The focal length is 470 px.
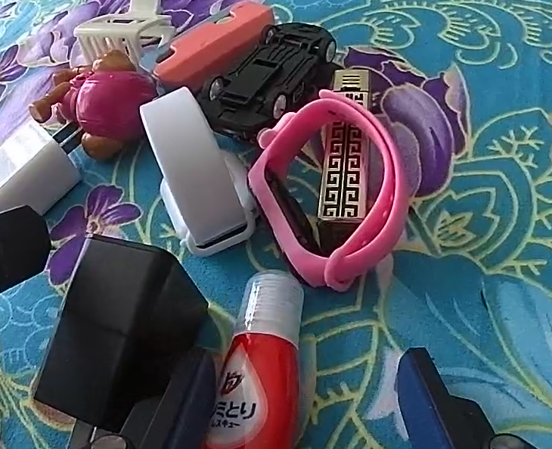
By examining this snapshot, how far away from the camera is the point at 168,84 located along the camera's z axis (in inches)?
8.14

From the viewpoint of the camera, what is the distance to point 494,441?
72mm

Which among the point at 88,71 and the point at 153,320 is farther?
the point at 88,71

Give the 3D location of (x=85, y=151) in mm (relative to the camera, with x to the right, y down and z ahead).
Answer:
(-87, -34, 199)

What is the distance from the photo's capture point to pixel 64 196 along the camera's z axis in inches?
7.85

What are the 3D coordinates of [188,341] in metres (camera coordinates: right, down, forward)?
(-0.027, 0.035, 0.136)

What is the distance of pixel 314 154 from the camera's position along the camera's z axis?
0.184 m

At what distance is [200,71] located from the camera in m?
0.210

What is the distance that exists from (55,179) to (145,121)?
7.2 cm

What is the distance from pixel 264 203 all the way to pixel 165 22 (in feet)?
0.530

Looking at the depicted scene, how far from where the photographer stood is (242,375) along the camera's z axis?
0.114 m

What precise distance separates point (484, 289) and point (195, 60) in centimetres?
16.1

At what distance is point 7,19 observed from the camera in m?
0.359

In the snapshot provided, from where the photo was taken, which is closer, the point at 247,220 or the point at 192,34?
the point at 247,220

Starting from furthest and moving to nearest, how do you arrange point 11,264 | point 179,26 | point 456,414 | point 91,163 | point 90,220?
point 179,26
point 91,163
point 90,220
point 11,264
point 456,414

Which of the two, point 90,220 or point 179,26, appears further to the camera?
point 179,26

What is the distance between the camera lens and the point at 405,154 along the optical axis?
17.7 centimetres

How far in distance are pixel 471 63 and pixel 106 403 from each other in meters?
0.207

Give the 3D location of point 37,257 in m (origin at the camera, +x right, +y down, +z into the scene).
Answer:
(-0.065, 0.009, 0.115)

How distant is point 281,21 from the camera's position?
0.244 m

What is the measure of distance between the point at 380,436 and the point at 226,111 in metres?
0.130

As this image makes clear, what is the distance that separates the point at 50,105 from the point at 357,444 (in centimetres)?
19.4

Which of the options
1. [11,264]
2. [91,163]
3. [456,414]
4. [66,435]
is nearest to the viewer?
[456,414]
